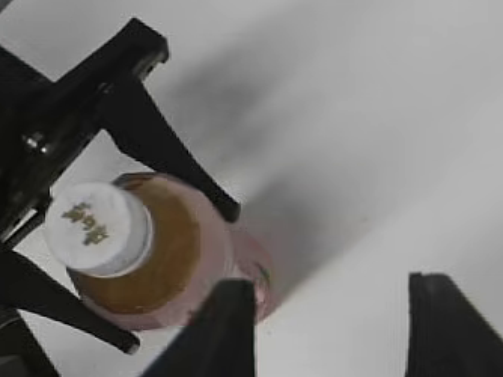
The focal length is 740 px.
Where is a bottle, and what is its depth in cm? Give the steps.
Position in the image: (178, 251)
Opposite edges: (149, 174), (164, 325)
Size in the image = √((164 − 149)² + (325 − 174)²) = 152 px
Physical size ≈ 5.8 cm
Depth = focal length × physical size / size in the image = 740 × 5.8 / 152 = 28.2 cm
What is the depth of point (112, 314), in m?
0.270
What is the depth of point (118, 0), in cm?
50.4
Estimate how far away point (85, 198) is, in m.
0.236
